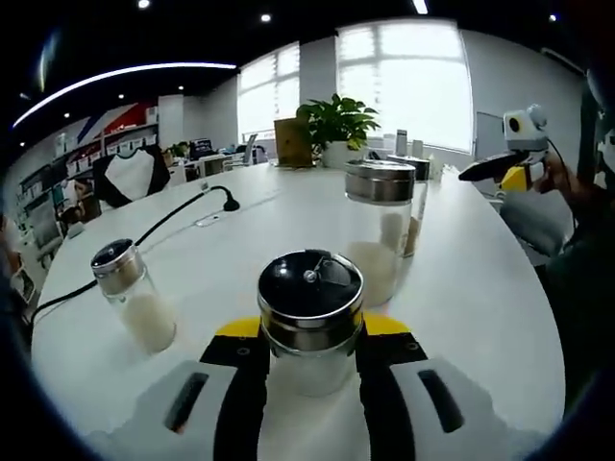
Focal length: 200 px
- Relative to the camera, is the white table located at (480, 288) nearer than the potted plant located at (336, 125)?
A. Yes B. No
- A.
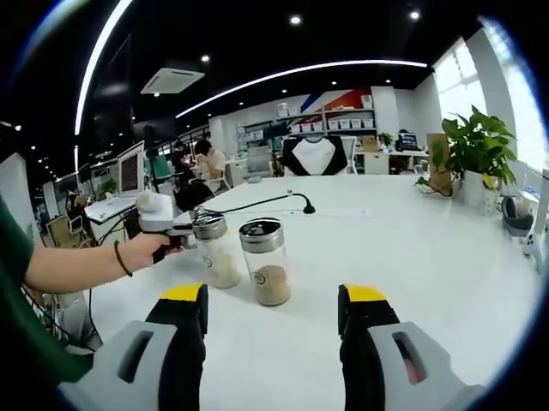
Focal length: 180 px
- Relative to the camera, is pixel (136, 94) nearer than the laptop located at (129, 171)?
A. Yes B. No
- B.
